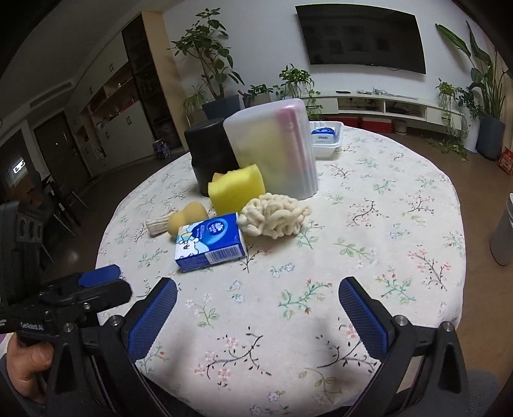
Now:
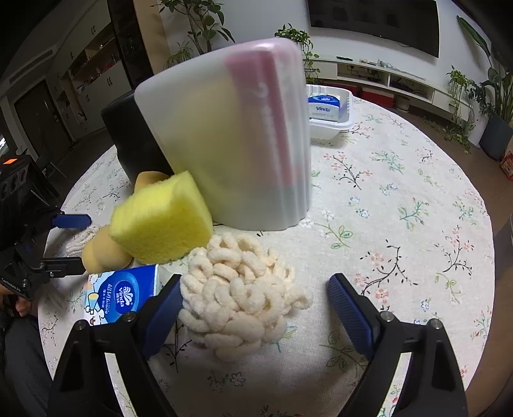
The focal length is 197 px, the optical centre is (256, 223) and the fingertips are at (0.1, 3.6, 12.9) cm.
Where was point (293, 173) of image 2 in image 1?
[307, 164]
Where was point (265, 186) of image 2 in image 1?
[293, 171]
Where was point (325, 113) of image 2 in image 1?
[324, 140]
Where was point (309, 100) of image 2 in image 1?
[313, 132]
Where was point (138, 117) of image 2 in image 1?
[216, 138]
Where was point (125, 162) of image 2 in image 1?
[198, 168]
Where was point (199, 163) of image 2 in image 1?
[259, 160]
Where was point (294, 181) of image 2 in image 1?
[307, 168]
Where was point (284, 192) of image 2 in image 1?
[303, 173]
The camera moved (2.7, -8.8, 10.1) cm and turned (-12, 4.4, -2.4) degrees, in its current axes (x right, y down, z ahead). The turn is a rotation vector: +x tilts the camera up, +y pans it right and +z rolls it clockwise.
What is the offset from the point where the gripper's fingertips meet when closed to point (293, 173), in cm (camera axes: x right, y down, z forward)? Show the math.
Match in image 1: (307, 164)
Lens distortion: too large to triangulate
Depth by eye ≈ 11.4 cm
Right of the camera = (x - centre x) * depth / focal length = (293 - 256) * 11.4 / 197 = 2.1 cm
Down from the camera = (y - centre y) * depth / focal length = (173 - 223) * 11.4 / 197 = -2.9 cm
From the fingertips = (right, down, depth) - fingertips = (2.1, -2.9, 11.4) - (0.1, 3.6, 12.9) = (2.0, -6.5, -1.5) cm
If I closed now, would that point be between the fingertips? no
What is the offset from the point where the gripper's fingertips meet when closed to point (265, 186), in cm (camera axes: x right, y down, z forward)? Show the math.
Match in image 1: (293, 171)
Lens distortion: small
Corrected for the turn = (293, 171) rotated by (12, -4.4, 2.4) degrees = (283, 126)
Disparity in y = 126 - 186 = -60 px
Pixels from centre = 126 - 223 = -97 px
Depth = (focal length * move down - pixels from centre * move ahead) / disparity = (197 * (-8.8) - (-97) * 10.1) / (-60) = (-1733.6 - (-979.7)) / (-60) = -753.9 / (-60) = 12.6 cm
Right of the camera = (x - centre x) * depth / focal length = (265 - 256) * 12.6 / 197 = 0.6 cm
Down from the camera = (y - centre y) * depth / focal length = (186 - 223) * 12.6 / 197 = -2.4 cm
From the fingertips = (right, down, depth) - fingertips = (0.6, -2.4, 12.6) - (0.1, 3.6, 12.9) = (0.5, -6.0, -0.3) cm
If I closed now, would that point be between the fingertips? no
